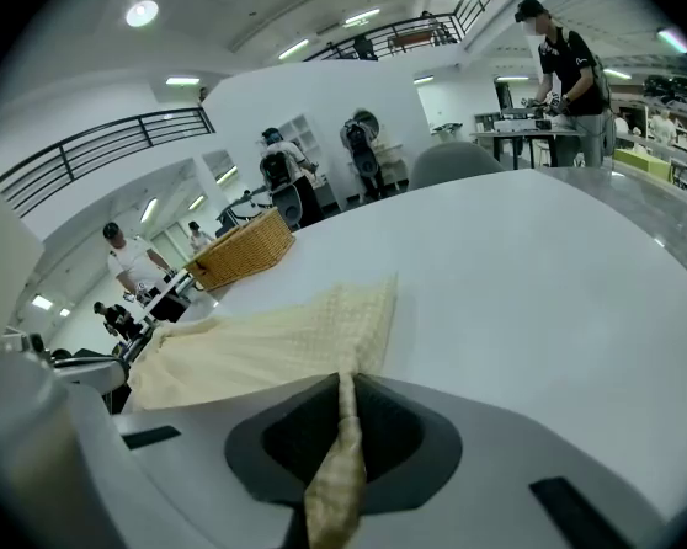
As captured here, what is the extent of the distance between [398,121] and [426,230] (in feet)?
11.91

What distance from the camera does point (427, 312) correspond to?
145mm

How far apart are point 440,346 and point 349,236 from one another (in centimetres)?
25.3

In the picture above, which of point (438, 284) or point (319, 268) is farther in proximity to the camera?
point (319, 268)

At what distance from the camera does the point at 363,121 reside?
2.73 metres

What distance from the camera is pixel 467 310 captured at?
12.8 centimetres

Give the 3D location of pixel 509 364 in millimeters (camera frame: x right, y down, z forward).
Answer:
(104, 56, 85)

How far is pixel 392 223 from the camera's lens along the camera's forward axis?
306 mm

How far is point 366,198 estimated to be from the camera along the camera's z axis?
3.26 m

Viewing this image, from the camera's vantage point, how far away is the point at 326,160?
3.18 m

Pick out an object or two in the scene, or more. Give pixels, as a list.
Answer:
- pants (265, 342)

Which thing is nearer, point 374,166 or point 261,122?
point 374,166

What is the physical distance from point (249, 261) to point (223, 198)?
4.00m

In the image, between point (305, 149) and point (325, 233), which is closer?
point (325, 233)

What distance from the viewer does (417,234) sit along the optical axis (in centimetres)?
24.6

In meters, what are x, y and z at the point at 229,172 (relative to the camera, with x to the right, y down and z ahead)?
(-3.806, -3.426, 5.311)

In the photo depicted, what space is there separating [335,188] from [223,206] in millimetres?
2288

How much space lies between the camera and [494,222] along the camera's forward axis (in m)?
0.20
